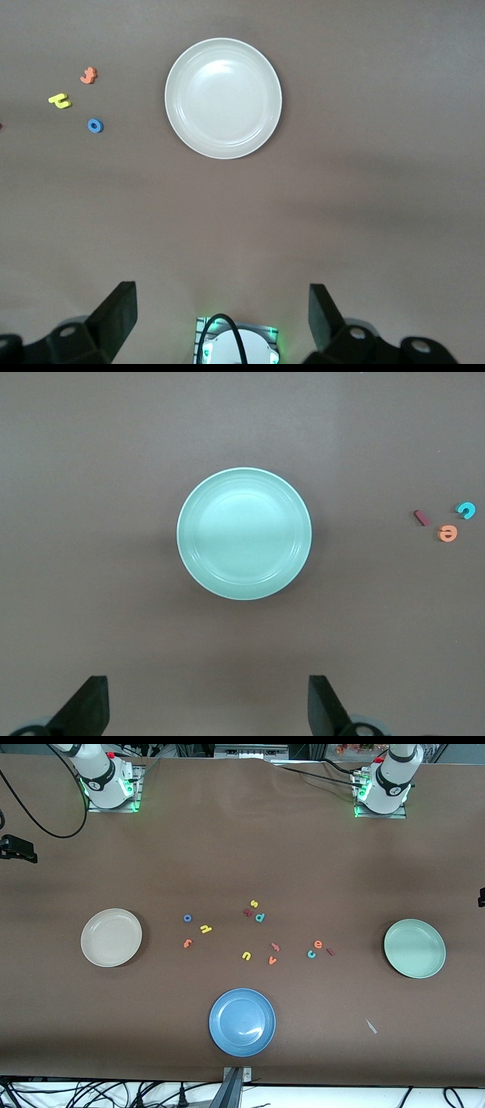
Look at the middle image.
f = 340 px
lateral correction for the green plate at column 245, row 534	Right
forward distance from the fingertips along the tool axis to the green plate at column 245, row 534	14.1 in
